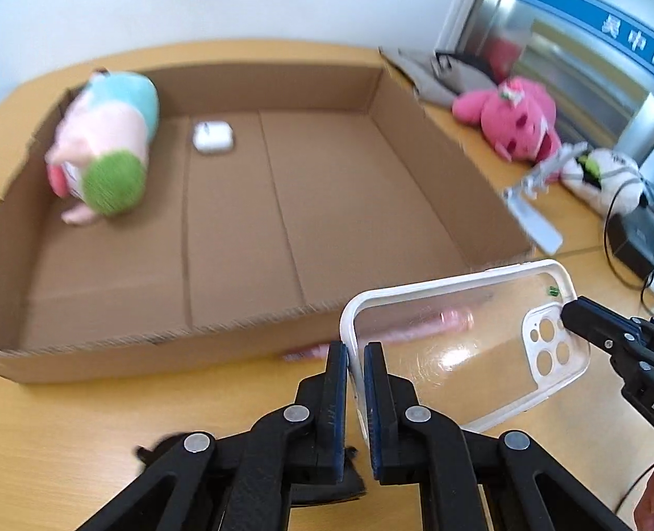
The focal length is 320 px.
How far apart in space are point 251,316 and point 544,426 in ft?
0.884

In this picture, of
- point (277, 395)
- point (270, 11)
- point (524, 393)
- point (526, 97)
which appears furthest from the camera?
point (270, 11)

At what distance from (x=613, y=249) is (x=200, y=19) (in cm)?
106.5

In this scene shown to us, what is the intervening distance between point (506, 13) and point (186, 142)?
3.365 ft

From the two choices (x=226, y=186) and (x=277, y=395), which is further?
(x=226, y=186)

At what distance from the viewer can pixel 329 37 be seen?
754 millimetres

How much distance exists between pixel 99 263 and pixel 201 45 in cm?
68.7

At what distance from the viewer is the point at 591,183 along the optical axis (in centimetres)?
43.2

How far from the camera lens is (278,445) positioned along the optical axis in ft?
0.210

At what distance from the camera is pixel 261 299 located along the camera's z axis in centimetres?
24.2

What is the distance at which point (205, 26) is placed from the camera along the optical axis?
630 millimetres

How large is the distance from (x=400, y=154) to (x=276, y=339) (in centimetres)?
31.4

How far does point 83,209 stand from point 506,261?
395 mm

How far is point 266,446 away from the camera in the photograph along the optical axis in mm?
63

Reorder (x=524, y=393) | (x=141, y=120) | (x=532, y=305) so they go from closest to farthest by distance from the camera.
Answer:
(x=524, y=393) < (x=532, y=305) < (x=141, y=120)

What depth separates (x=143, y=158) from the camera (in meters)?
0.255

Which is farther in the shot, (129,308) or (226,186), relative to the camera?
(226,186)

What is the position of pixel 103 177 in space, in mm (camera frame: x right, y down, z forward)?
(-185, -72, 210)

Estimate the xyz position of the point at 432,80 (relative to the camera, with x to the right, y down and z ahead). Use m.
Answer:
(0.224, -0.407, 0.588)

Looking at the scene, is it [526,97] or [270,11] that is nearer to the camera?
[526,97]

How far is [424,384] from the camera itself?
0.424 feet

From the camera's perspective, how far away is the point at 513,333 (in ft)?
0.455

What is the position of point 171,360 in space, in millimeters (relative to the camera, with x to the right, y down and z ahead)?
(-92, 55, 166)
